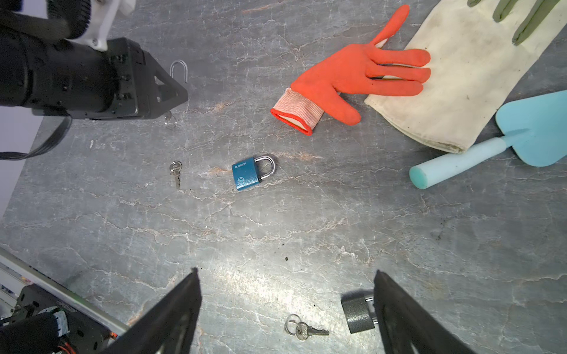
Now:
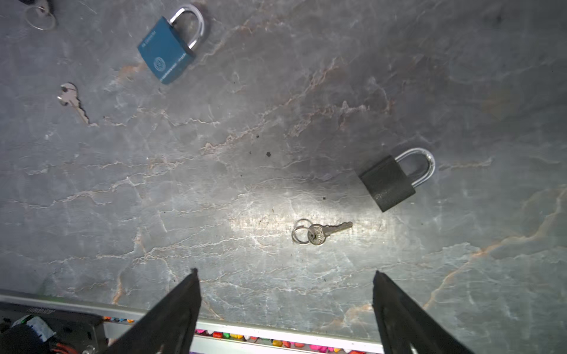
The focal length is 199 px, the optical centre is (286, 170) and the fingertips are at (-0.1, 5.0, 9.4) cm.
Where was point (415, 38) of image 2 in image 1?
[391, 228]
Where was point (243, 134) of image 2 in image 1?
[274, 239]
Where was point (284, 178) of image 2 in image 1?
[292, 279]
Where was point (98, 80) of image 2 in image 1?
[197, 168]
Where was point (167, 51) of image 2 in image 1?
[248, 175]
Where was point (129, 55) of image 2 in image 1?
[223, 163]
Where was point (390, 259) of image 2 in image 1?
out of view
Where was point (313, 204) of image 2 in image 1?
[306, 307]
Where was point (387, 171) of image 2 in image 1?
[359, 305]
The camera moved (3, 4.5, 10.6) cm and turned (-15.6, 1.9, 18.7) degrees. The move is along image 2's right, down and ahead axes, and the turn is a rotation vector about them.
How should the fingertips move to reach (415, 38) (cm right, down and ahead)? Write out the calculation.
In image 1: (391, 228)
Lens distortion: small, but non-square pixels can throw off triangulation
Estimated depth ≈ 14.2 cm
Right of the camera ≈ 9.2 cm
Down from the camera ≈ -8.8 cm
From the fingertips = (right, down, depth) - fingertips = (9.2, -8.8, 14.2) - (-0.1, 5.0, 9.4) = (9.3, -13.8, 4.8) cm
If I closed now, would that point be between the fingertips? no
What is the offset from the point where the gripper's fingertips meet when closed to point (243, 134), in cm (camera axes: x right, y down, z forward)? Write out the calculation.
In image 1: (274, 239)
Lens distortion: small, but non-square pixels can throw off triangulation
Estimated depth ≈ 17.8 cm
Right of the camera ≈ -3.9 cm
Down from the camera ≈ -3.0 cm
From the fingertips = (right, down, depth) - fingertips = (-3.9, -3.0, 17.8) - (-0.1, 5.0, 9.4) = (-3.8, -8.0, 8.4) cm
If I closed now, would that point be between the fingertips? no
